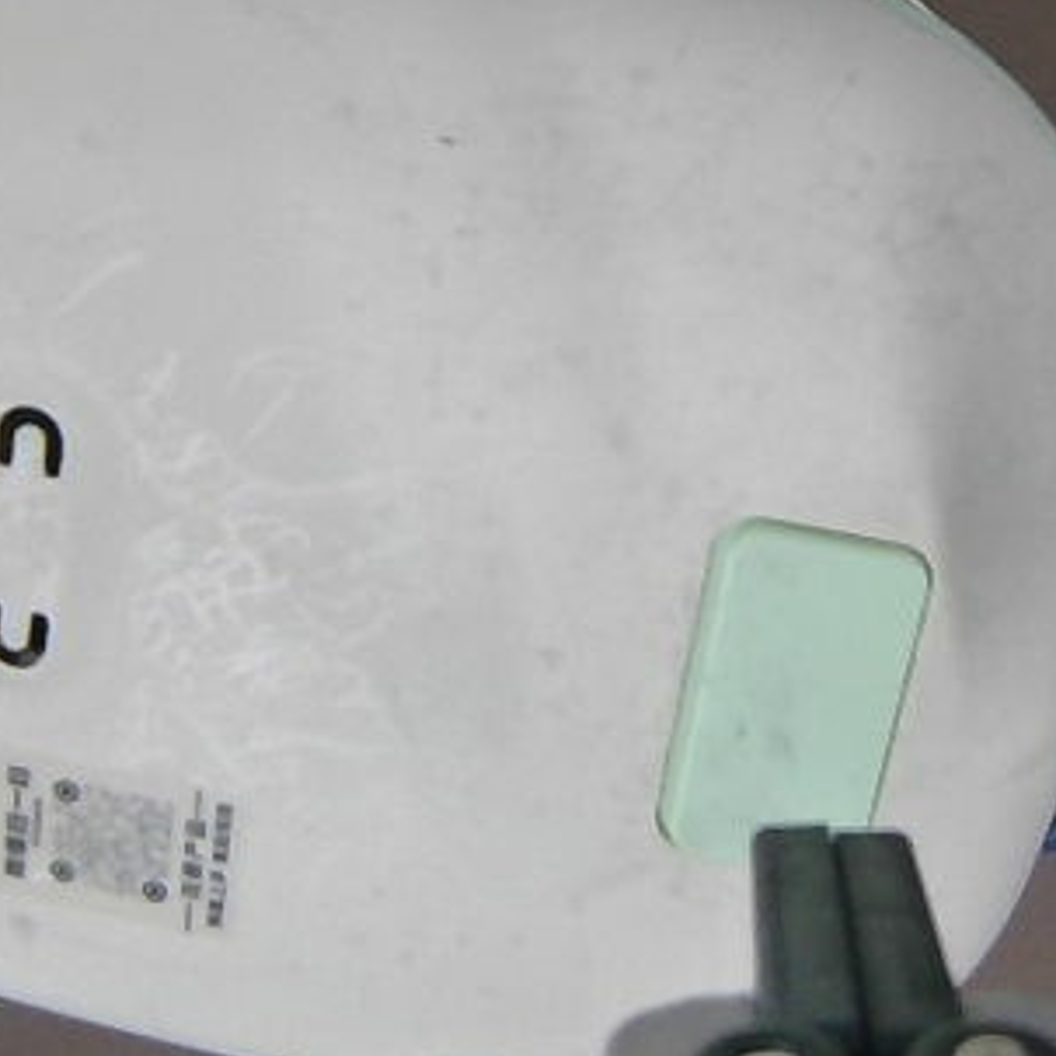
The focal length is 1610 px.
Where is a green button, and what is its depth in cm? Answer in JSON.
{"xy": [796, 681], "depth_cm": 18.9}
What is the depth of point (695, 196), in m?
0.18
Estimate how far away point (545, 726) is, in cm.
19.2
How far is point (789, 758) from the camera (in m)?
0.19
